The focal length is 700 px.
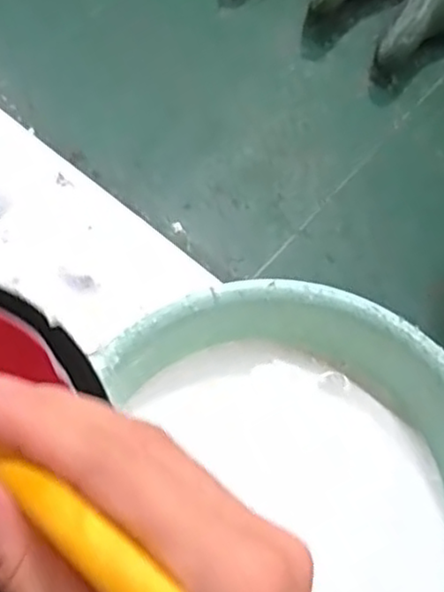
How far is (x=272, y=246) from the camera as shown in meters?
0.646

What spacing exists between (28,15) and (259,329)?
412 millimetres

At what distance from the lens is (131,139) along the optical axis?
0.654 m

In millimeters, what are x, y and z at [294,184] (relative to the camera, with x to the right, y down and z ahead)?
(68, -107, 664)

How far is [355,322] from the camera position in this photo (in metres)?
0.494

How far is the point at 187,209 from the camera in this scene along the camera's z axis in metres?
0.634

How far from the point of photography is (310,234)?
65.7cm

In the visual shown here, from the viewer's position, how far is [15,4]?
2.270ft

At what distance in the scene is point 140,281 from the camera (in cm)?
59.8

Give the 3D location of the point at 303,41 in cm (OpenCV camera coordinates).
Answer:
(8.3, -26.2, 71.8)

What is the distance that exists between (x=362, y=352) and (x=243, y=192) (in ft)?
0.697

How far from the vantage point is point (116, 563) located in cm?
16.0

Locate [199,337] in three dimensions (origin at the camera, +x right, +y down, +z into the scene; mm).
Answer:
(-17, 29, 503)

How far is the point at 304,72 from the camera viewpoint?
70.7 cm
